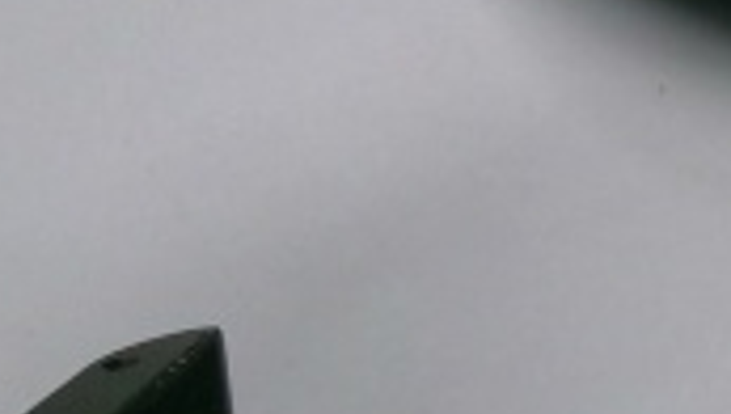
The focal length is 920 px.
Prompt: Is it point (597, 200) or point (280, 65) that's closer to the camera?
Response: Point (597, 200)

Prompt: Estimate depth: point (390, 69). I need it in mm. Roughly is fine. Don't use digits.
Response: One hundred eighty-one millimetres

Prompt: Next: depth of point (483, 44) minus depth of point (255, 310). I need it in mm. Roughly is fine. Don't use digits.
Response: Thirty-three millimetres

